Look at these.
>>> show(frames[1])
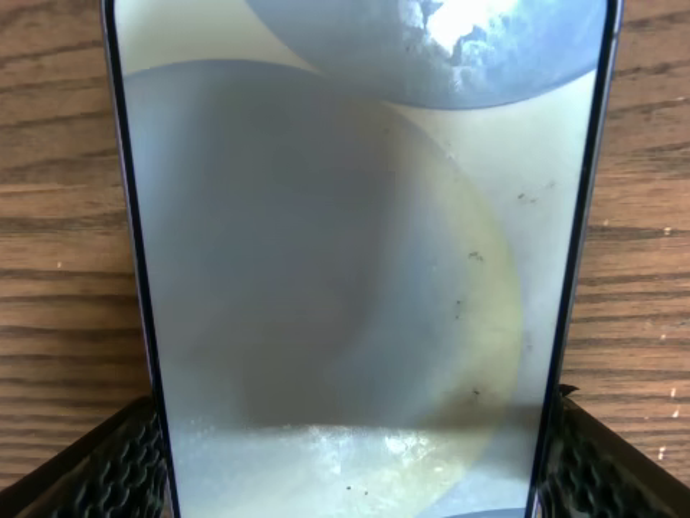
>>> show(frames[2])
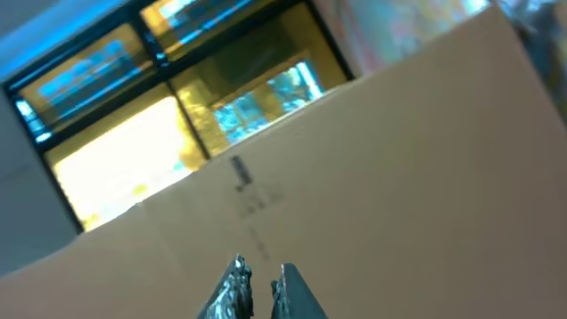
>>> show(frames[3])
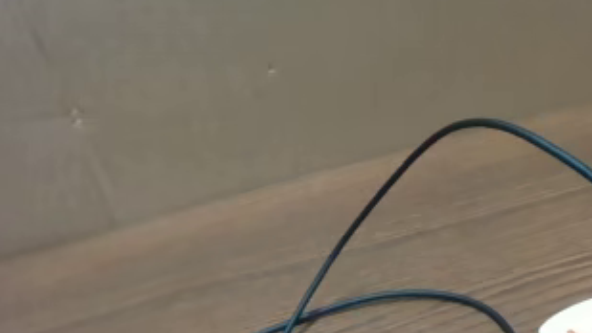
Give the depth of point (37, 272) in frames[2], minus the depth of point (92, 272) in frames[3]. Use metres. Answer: 0.178
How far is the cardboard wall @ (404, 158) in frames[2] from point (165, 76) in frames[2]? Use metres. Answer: 2.416
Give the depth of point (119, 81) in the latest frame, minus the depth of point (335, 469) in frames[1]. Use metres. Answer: 0.506
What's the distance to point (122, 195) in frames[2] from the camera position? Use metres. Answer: 2.743
